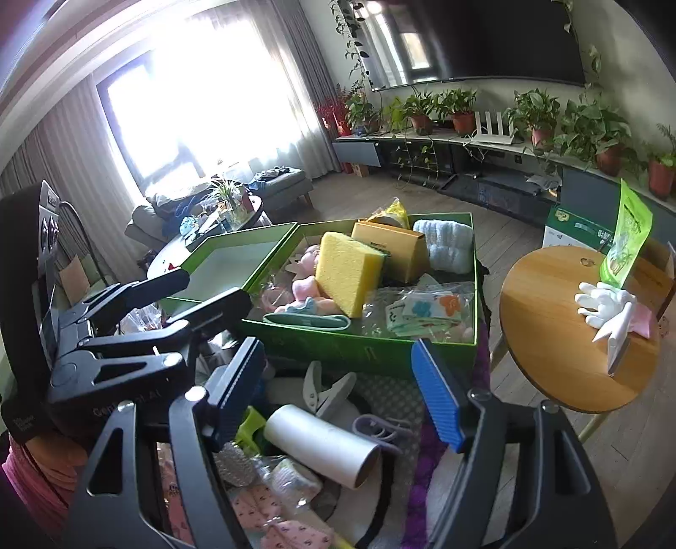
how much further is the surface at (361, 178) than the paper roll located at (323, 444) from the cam 212 cm
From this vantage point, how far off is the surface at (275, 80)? 201 cm
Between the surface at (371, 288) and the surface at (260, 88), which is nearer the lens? the surface at (371, 288)
